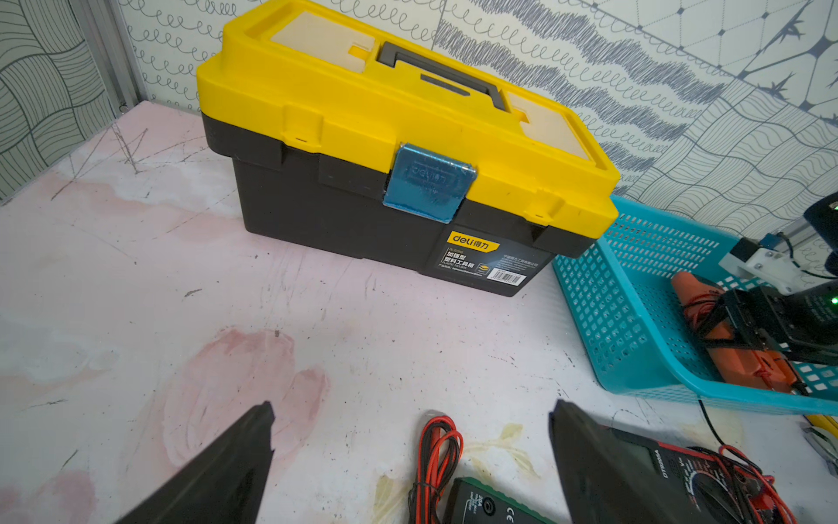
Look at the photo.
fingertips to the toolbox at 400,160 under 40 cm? yep
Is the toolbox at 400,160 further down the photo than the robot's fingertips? nope
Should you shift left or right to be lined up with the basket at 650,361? right
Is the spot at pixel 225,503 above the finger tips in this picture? nope
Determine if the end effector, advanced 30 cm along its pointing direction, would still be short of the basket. nope
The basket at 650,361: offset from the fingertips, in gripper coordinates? 22.2 cm right / 11.9 cm down / 14.1 cm forward
